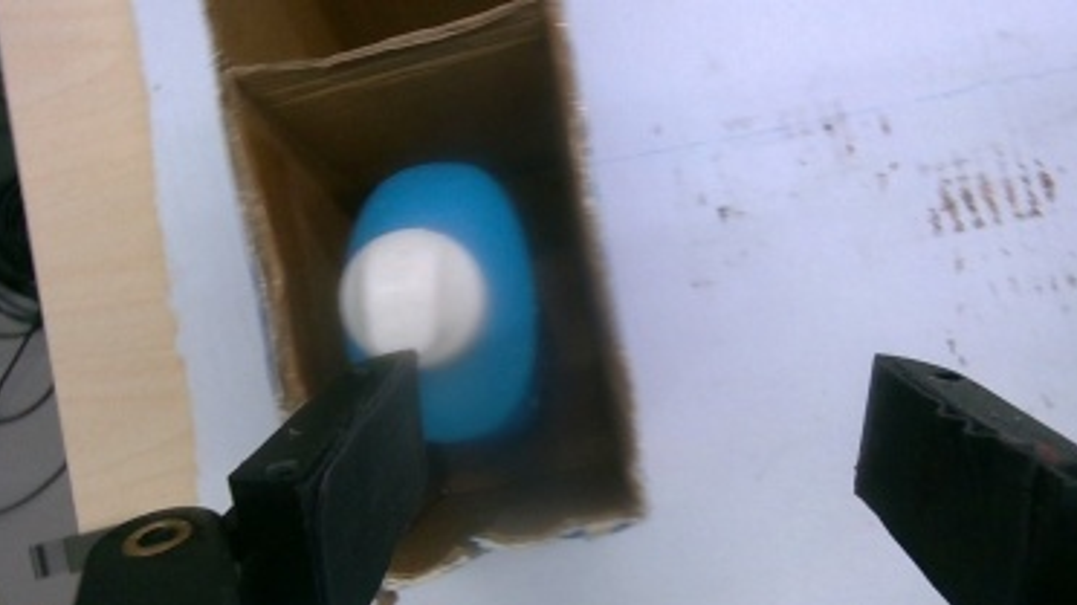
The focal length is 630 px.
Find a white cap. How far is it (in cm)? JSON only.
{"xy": [415, 299], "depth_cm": 13.9}
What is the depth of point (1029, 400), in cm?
33.9
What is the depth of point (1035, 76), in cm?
34.8
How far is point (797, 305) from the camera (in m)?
0.341
